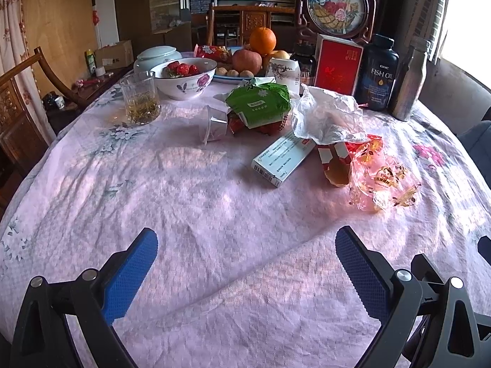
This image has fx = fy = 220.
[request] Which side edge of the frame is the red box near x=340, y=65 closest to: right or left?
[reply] Right
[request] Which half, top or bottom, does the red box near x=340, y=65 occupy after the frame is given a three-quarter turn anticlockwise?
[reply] Bottom
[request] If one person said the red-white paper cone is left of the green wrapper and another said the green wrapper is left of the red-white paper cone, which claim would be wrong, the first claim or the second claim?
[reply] The first claim
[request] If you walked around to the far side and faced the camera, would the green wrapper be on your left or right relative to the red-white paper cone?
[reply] Right
